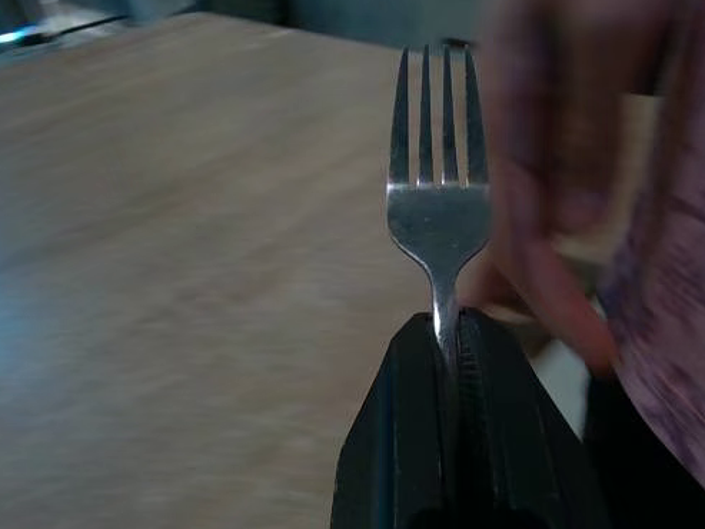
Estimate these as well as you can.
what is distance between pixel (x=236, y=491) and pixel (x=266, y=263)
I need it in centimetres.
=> 12.0 centimetres
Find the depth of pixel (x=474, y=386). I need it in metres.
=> Pixel (x=474, y=386) sits about 0.080 metres away.
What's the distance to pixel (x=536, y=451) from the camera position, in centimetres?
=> Roughly 6.8 centimetres.
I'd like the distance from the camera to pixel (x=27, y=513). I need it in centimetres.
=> 18.4 centimetres from the camera.
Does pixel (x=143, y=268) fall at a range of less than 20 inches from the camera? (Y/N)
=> Y
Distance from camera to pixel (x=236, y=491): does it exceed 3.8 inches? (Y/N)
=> Y
